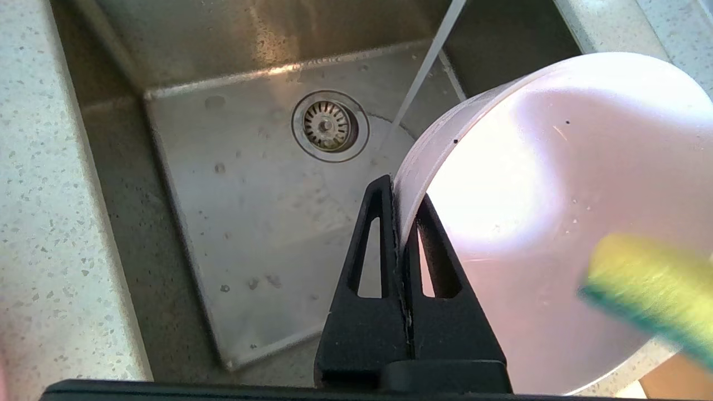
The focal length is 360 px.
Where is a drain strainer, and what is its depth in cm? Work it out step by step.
Location: (330, 123)
Edge pixels: (292, 126), (368, 126)
Apparent size = 368 − 292 = 76 px
Actual size ≈ 11.6 cm
Distance from the camera = focal length × actual size / apparent size = 360 × 11.6 / 76 = 54.9 cm
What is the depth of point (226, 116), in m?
0.497
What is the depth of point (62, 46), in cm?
26.3
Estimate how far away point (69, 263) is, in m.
0.223
